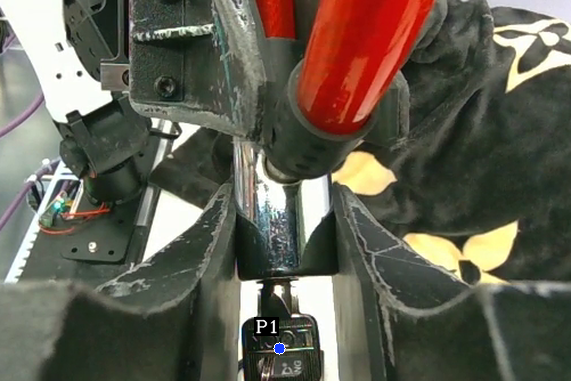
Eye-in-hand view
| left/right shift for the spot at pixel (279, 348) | 2 millimeters to the left. |
